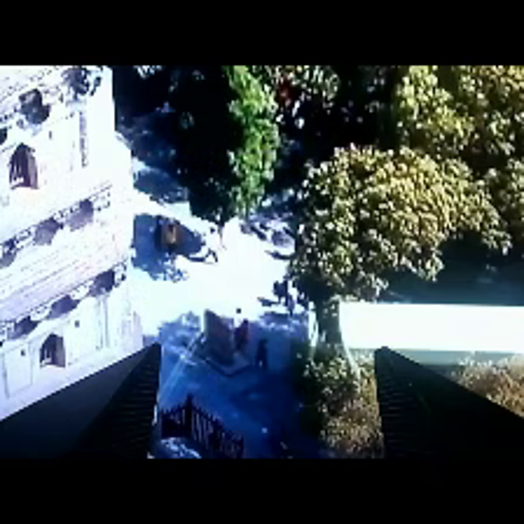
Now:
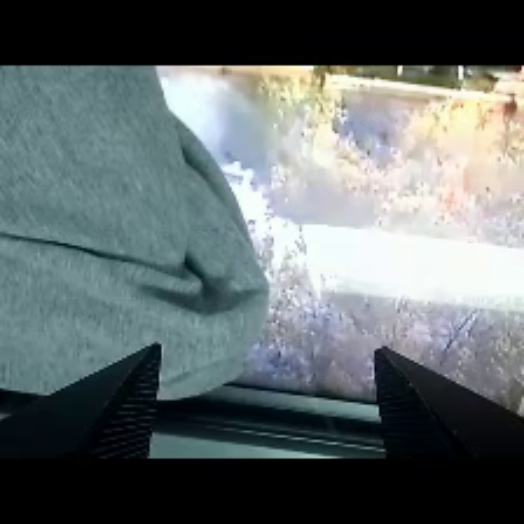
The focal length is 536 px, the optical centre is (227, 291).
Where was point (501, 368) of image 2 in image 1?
out of view
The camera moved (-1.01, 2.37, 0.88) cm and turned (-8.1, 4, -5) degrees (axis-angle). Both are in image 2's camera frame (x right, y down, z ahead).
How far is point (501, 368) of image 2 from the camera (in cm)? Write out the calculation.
In image 1: out of view, so can't triangulate
Depth by eye ≈ 34.8 cm
